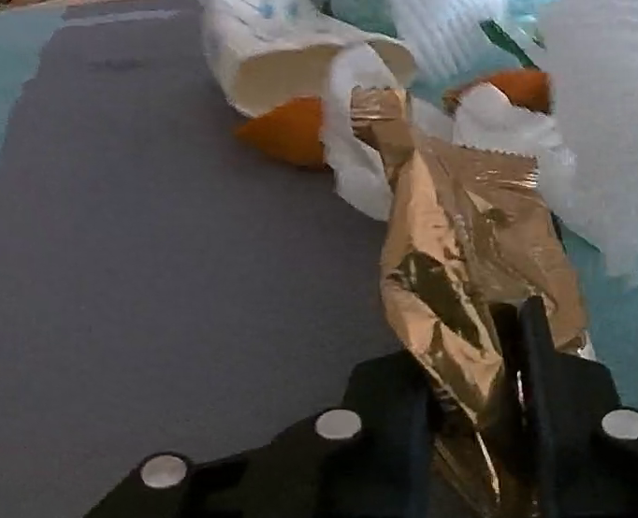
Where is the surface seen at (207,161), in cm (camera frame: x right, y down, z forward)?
(-4.1, -3.4, 20.4)

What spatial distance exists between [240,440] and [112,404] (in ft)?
0.116

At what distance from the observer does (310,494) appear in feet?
0.221

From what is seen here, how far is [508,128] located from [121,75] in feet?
0.609

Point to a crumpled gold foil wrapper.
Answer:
(464,255)

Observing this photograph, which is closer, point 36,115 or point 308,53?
point 308,53

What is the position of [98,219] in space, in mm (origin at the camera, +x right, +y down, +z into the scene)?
(-76, -11, 186)

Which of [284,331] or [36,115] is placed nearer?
[284,331]

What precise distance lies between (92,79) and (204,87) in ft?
0.210

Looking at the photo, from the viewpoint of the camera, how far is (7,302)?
16.2 centimetres

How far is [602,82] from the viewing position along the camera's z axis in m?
0.150

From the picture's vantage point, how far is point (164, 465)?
0.076 m

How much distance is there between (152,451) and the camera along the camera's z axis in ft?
0.420

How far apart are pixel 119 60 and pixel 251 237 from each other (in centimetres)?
15.1

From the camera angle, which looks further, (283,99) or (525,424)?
(283,99)

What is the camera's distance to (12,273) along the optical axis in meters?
0.170

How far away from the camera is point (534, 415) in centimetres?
7.7

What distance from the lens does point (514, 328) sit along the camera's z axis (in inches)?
3.90
